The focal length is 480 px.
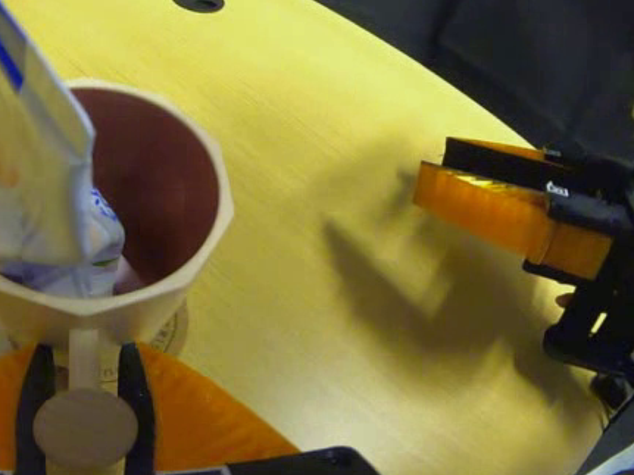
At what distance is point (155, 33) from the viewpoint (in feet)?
1.15

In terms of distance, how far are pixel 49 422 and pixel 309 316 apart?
191mm

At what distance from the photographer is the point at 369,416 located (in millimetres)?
246

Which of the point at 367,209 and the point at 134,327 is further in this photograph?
the point at 367,209

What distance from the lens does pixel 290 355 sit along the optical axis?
0.26 m

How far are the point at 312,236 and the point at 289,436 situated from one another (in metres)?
0.14

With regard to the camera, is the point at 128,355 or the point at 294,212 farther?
the point at 294,212

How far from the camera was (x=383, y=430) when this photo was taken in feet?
0.80

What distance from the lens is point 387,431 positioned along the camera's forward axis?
0.24 m

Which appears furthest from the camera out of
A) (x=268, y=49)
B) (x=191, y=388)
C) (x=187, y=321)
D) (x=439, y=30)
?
(x=439, y=30)

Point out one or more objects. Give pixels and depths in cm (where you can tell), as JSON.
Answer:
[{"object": "coaster", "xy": [171, 331]}, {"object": "cup", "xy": [172, 205]}, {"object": "toothpaste", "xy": [27, 144], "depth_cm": 7.6}]

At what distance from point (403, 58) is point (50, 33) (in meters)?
0.36

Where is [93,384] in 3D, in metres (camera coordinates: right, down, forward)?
(-0.051, 0.044, 0.105)

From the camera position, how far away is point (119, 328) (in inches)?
4.76

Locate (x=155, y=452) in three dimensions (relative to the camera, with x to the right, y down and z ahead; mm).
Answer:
(-28, 54, 89)

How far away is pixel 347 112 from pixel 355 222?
0.415 feet

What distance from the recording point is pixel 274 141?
1.117 ft

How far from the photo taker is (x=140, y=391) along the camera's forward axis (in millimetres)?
112
